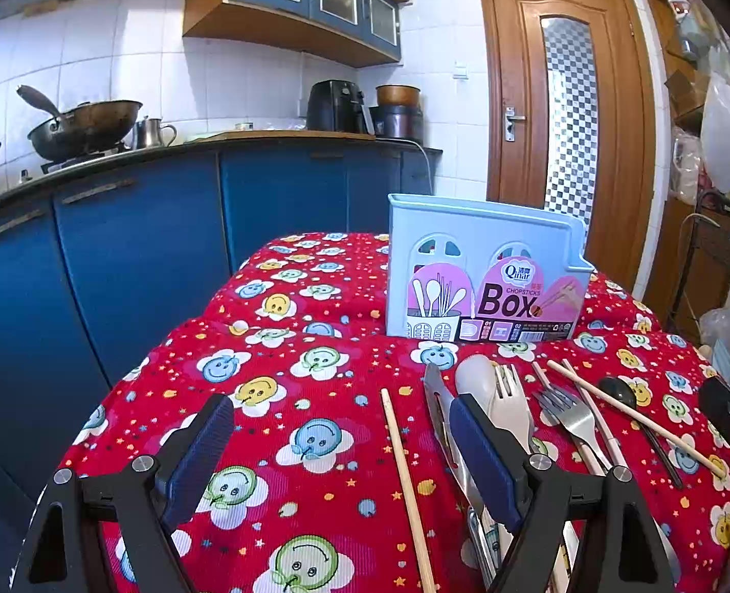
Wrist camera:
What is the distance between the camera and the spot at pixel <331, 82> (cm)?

110.4cm.

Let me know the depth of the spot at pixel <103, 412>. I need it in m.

0.145m.

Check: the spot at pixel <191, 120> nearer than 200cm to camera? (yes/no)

Yes.

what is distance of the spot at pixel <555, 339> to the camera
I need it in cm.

25.9cm.

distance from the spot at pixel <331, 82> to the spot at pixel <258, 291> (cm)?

118.9cm.

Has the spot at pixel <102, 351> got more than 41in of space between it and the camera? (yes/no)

No.

